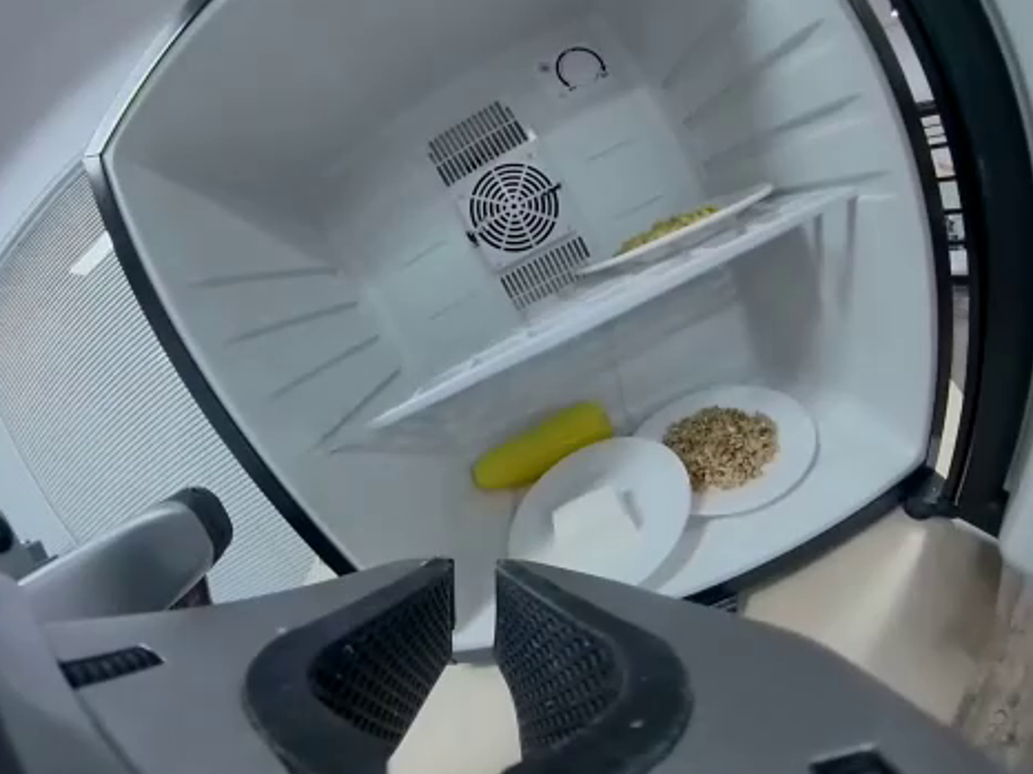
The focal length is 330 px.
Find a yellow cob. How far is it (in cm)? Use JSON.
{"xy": [539, 440], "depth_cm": 34.4}
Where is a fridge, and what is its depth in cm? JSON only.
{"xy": [313, 238], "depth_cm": 28.9}
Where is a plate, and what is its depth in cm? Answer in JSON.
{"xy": [657, 489], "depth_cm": 22.3}
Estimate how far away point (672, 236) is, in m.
0.152
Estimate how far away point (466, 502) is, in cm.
34.5
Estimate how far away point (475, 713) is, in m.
0.208
